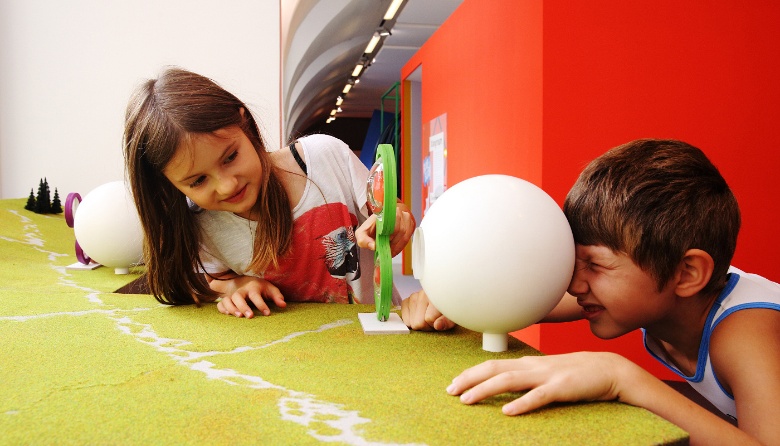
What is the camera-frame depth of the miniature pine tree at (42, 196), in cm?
234.0
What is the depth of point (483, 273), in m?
0.61
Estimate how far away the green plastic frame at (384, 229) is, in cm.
78.5
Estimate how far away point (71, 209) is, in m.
2.09
